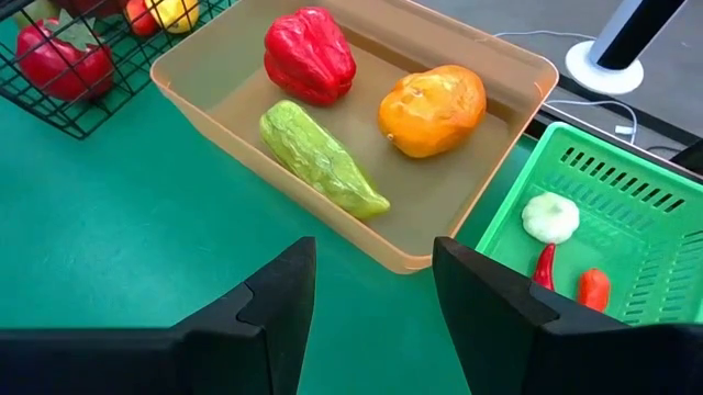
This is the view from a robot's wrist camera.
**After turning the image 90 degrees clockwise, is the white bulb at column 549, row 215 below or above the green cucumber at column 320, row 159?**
below

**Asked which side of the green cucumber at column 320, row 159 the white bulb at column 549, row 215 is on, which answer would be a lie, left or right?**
left

